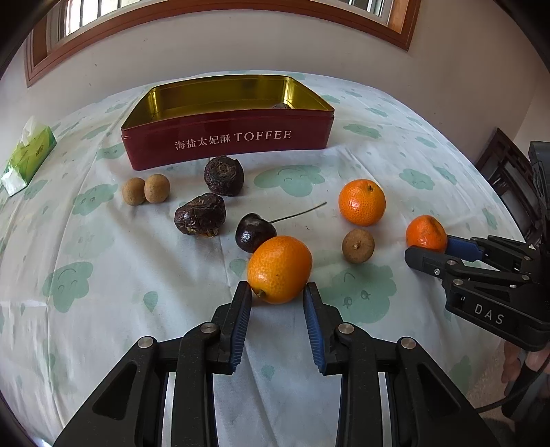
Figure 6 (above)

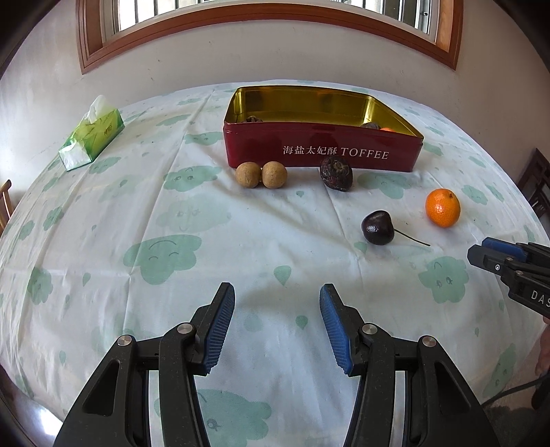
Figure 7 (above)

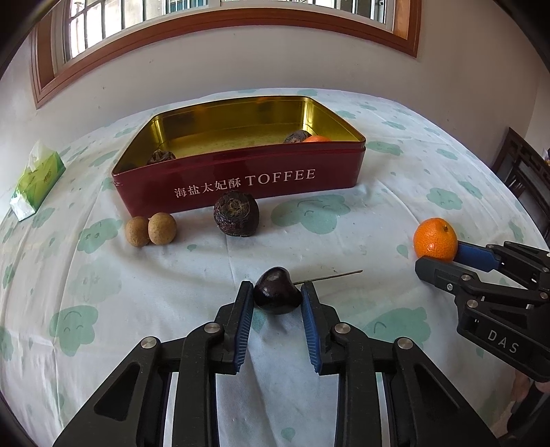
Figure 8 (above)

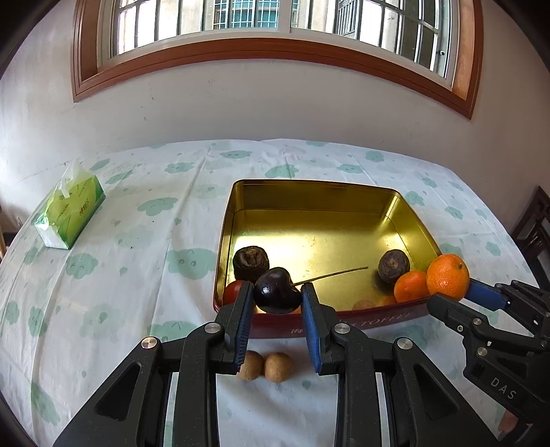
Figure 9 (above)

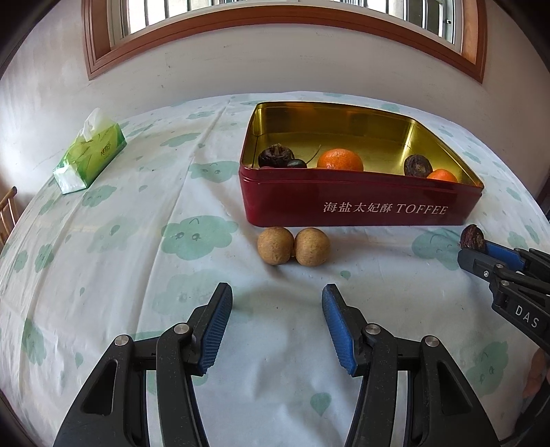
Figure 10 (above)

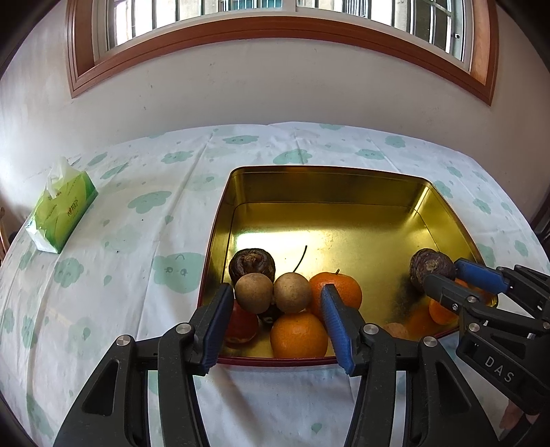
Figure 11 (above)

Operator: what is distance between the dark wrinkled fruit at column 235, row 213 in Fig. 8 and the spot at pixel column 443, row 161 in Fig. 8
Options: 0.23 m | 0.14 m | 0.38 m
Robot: 0.38 m
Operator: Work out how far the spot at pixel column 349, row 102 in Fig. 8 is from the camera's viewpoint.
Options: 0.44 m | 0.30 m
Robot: 0.44 m
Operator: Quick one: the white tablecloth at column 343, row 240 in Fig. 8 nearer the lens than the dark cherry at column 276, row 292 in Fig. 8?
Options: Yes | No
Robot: No
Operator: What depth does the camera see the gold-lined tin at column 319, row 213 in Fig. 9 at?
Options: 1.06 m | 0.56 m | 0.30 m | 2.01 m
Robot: 0.30 m
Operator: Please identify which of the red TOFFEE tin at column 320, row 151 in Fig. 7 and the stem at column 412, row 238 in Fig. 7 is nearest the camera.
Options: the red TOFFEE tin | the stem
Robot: the stem
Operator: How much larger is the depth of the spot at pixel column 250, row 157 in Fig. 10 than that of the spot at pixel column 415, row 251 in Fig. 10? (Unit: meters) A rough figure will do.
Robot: 0.03 m.
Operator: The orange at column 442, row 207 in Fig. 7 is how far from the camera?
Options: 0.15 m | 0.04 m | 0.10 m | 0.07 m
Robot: 0.15 m
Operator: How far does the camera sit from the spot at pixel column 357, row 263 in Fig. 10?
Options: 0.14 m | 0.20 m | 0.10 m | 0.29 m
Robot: 0.14 m
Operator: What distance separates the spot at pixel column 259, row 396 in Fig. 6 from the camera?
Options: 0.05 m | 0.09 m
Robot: 0.09 m
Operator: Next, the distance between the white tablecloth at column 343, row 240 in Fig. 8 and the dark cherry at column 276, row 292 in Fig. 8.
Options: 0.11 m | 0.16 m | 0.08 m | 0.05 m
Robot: 0.08 m
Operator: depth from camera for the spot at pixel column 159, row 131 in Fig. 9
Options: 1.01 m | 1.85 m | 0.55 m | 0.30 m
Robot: 0.55 m
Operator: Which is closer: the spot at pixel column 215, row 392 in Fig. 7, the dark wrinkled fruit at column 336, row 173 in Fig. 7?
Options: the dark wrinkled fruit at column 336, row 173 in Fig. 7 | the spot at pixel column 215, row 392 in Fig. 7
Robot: the spot at pixel column 215, row 392 in Fig. 7
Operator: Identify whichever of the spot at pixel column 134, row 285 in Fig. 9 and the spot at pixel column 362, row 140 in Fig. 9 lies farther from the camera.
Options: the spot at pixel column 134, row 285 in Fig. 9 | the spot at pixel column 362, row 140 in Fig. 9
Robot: the spot at pixel column 362, row 140 in Fig. 9
